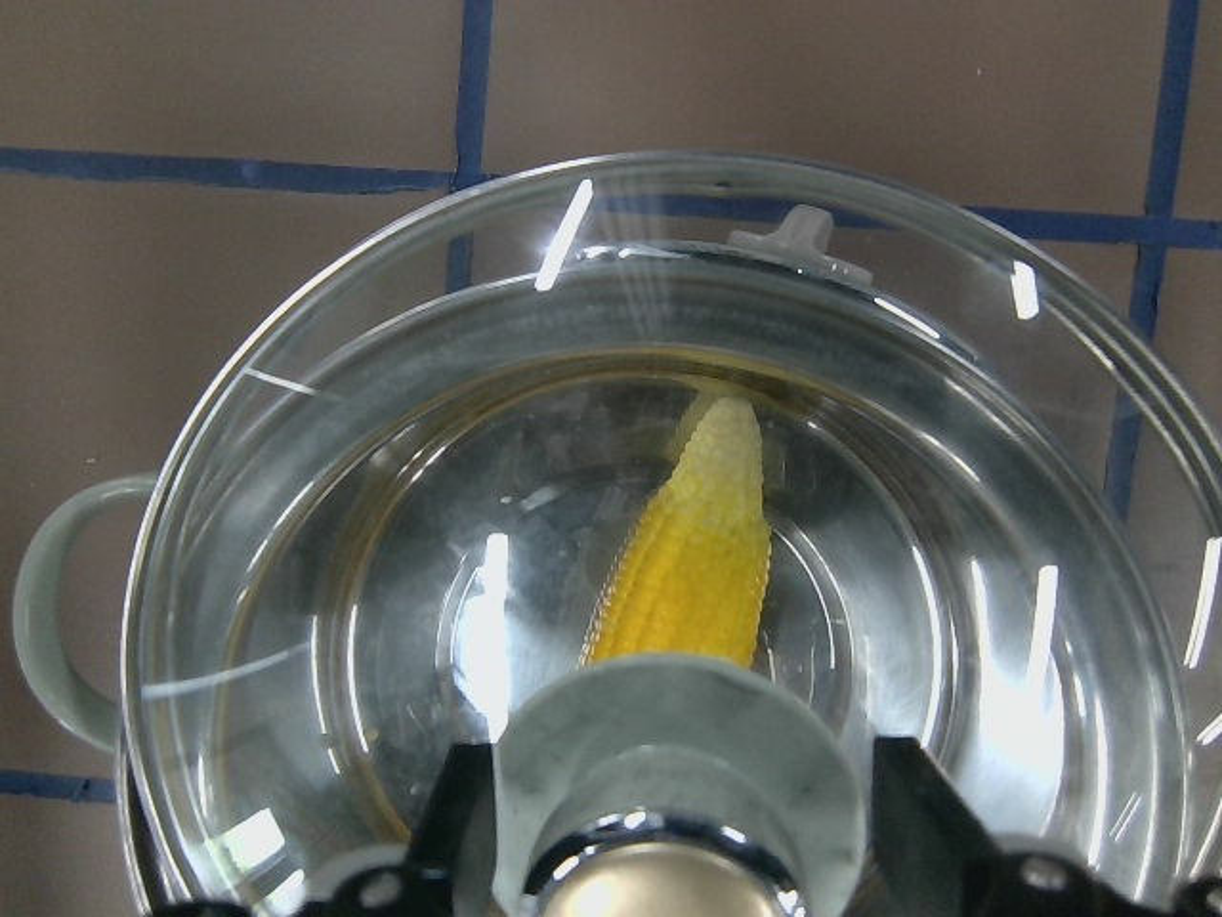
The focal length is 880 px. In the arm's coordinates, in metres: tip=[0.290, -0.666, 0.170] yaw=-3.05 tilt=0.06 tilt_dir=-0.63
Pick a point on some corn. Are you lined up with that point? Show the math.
Corn: at (688, 556)
Where the gripper would land: (682, 784)
Gap right in the picture: about 0.005 m
Gap up in the picture: about 0.028 m
Picture right, in the arm's axes = (cos(yaw), sin(yaw)) = (cos(-3.05), sin(-3.05)) = (-0.996, -0.091)
Picture up, in the arm's axes = (-sin(yaw), cos(yaw)) = (0.091, -0.996)
Move = gap right * picture right + gap up * picture up = 0.005 * (-0.996, -0.091) + 0.028 * (0.091, -0.996) = (-0.002, -0.028) m
New position = tip + move = (0.290, -0.666) + (-0.002, -0.028) = (0.288, -0.694) m
Distance to move = sqrt((-0.002)^2 + (-0.028)^2) = 0.028 m
Lined up (within 0.02 m)? 0.028 >= 0.02, so no
